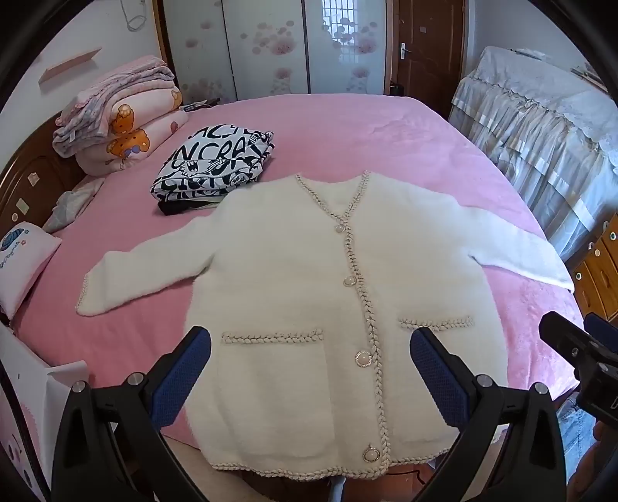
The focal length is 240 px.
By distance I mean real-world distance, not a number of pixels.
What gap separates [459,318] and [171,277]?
499 millimetres

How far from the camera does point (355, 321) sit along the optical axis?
1.016 ft

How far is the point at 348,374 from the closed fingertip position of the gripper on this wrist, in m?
0.185

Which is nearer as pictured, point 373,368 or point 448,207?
point 373,368

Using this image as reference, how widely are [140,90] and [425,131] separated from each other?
136.4 centimetres

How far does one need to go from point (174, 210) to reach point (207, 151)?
7.91 inches

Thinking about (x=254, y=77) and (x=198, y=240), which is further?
(x=254, y=77)

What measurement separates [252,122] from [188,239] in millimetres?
771

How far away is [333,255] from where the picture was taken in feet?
1.338

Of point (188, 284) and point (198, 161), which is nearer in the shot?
point (188, 284)

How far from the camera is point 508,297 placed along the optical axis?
1.061 ft

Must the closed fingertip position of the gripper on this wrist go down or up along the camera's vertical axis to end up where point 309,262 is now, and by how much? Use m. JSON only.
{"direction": "up", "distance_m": 0.034}

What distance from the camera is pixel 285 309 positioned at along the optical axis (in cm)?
34.2

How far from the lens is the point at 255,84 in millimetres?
1698

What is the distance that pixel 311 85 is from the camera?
1.704 metres

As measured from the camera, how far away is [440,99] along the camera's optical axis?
200.1 cm

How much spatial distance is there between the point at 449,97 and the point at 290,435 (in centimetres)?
325.3

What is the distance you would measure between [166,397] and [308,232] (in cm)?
39.9

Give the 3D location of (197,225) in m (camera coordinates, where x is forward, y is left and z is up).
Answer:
(0.481, 0.242, 0.079)

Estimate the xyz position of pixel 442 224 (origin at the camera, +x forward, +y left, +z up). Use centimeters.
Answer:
(43.8, -28.5, 7.9)

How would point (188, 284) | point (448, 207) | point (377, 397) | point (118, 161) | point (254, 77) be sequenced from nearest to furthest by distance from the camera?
1. point (377, 397)
2. point (188, 284)
3. point (448, 207)
4. point (118, 161)
5. point (254, 77)

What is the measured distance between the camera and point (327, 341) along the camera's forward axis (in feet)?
0.990

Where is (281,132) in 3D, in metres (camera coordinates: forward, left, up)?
(0.819, 0.097, 0.500)

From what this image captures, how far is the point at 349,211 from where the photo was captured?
18.74 inches

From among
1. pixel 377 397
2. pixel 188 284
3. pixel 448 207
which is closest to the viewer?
pixel 377 397

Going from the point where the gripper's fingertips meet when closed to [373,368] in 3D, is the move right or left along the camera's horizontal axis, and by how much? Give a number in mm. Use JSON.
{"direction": "right", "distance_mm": 84}

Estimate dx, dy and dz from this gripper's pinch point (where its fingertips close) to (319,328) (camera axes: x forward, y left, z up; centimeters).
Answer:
(18.5, -1.7, -5.7)
